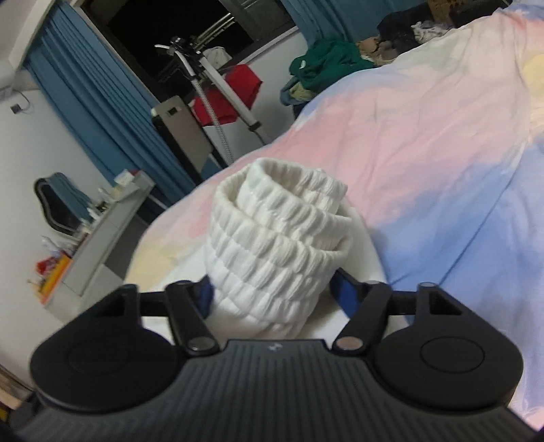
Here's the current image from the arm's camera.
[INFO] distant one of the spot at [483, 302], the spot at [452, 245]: spot at [452, 245]
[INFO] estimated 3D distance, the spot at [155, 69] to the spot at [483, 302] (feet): 7.7
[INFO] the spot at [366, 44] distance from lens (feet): 4.0
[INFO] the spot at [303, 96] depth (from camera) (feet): 4.3
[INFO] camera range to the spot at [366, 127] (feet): 1.2
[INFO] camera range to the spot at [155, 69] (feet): 5.6
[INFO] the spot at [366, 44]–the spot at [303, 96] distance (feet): 1.8
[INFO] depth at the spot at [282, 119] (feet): 5.6
